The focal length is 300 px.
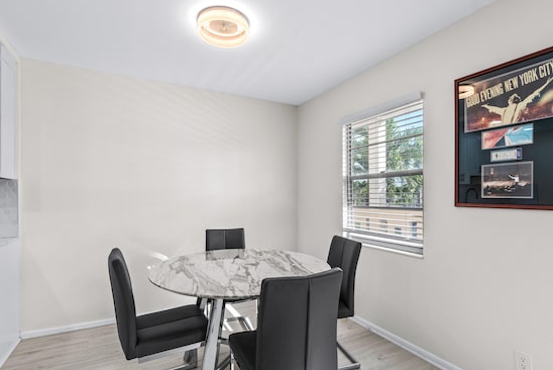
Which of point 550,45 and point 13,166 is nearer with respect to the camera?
point 550,45

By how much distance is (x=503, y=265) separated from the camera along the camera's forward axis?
1.87 metres

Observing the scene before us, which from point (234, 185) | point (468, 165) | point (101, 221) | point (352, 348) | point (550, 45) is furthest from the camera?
point (234, 185)

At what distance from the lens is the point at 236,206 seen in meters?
3.66

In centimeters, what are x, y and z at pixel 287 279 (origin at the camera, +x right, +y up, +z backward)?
(5, -41, -129)

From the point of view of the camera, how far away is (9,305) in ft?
7.78

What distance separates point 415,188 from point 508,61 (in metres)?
1.06

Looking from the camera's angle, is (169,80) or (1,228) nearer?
(1,228)

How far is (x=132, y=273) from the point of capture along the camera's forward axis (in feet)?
10.0

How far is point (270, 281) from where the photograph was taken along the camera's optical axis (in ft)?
4.21

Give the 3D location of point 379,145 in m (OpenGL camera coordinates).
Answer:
(1.00, 0.39, -2.90)

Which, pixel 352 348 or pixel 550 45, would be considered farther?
pixel 352 348

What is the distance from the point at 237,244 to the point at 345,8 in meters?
2.19

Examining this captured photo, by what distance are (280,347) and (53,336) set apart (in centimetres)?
255

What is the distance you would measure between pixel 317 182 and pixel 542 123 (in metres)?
2.27

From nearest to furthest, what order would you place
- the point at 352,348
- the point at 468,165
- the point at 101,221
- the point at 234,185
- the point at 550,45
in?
the point at 550,45 → the point at 468,165 → the point at 352,348 → the point at 101,221 → the point at 234,185

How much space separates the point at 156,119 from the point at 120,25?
115 cm

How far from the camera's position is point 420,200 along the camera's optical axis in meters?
2.45

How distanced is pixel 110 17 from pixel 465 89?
2.53 m

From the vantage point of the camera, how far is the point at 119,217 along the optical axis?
302cm

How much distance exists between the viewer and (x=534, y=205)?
67.7 inches

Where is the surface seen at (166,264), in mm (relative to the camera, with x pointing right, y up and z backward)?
(-794, -570, -2119)

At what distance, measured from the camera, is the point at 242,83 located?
330cm
